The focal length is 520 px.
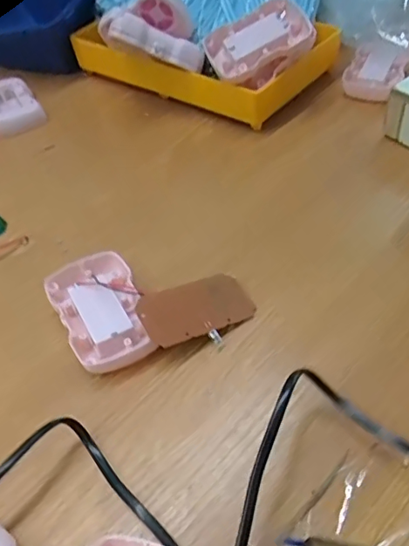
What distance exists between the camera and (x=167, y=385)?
0.991 ft

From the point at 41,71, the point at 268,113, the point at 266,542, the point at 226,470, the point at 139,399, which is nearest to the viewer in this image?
the point at 266,542

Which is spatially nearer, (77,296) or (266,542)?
(266,542)

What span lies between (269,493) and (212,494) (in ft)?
0.095

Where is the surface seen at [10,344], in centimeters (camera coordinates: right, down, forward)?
(-12.6, 4.7, 34.1)

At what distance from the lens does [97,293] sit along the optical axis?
13.17 inches

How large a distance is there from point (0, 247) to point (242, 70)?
0.248 metres

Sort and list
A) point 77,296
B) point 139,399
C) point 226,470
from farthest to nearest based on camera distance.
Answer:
point 77,296
point 139,399
point 226,470

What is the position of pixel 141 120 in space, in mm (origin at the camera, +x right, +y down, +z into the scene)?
(-61, -147, 516)

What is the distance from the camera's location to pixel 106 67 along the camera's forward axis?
1.822 ft

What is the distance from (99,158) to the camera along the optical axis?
0.493m

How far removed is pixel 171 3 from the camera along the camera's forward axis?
47.4 centimetres

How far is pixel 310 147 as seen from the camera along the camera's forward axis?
452 mm

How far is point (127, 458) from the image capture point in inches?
10.76

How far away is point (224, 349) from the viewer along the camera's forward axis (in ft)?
1.046

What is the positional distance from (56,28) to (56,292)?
0.337 m

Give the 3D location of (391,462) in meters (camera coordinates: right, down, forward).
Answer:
(0.095, 0.097, 0.258)

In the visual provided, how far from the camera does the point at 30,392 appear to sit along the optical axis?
31.9 centimetres

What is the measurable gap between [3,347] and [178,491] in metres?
0.157

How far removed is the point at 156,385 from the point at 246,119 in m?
0.273

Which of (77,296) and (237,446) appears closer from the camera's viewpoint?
(237,446)

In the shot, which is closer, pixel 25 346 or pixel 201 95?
pixel 25 346
